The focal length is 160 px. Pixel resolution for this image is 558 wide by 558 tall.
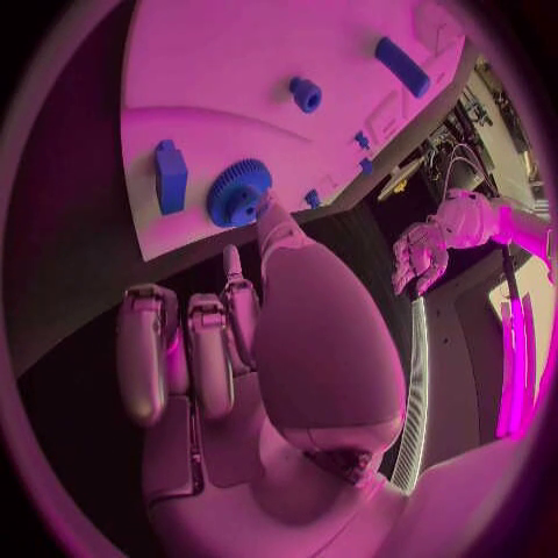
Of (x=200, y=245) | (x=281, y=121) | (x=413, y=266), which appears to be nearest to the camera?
(x=281, y=121)

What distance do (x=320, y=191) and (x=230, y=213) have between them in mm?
206

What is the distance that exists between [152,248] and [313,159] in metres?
0.19

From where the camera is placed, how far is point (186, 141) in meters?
0.07

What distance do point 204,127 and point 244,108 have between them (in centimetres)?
2.4

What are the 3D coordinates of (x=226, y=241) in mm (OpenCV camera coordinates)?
(-71, -44, 221)

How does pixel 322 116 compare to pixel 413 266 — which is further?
pixel 413 266

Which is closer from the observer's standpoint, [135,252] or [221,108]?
[221,108]

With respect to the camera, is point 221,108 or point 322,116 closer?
point 221,108

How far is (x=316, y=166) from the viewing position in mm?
183

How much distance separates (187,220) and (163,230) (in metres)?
0.02

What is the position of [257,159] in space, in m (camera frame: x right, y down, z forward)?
(-0.014, -0.079, 0.116)

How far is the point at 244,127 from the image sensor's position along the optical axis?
0.08m

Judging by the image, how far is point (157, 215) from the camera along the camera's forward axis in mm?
94

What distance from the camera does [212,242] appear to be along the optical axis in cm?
20.0

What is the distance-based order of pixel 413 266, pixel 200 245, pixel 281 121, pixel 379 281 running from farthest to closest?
pixel 379 281 → pixel 413 266 → pixel 200 245 → pixel 281 121

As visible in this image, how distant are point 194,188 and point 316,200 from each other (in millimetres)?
198

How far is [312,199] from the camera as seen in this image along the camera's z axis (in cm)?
24.1

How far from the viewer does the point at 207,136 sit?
7.2cm

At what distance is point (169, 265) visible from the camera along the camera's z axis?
16.8 cm

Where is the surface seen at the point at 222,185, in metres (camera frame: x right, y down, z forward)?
(-0.039, -0.055, 0.104)

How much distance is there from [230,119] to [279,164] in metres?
0.08

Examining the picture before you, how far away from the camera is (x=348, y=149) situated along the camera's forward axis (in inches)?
7.15
